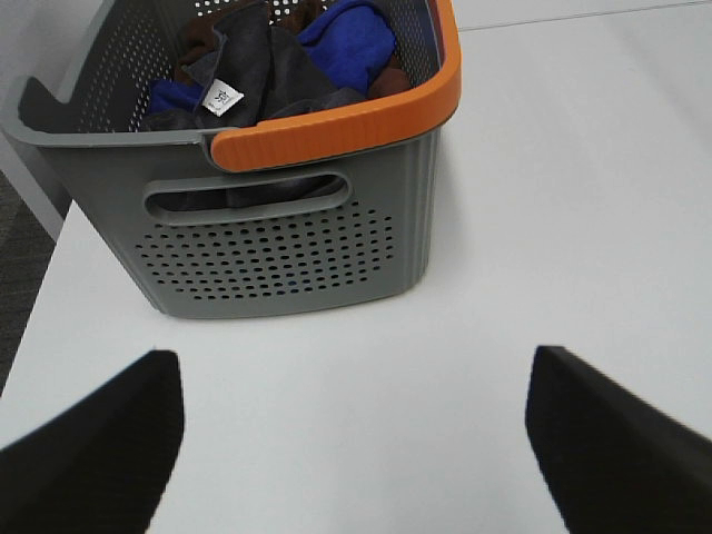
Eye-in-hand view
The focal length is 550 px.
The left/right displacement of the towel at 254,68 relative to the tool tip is 3.1 inches to the left.
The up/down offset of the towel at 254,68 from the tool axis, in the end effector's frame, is 1.8 inches up.
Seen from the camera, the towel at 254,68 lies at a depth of 18.4 inches.
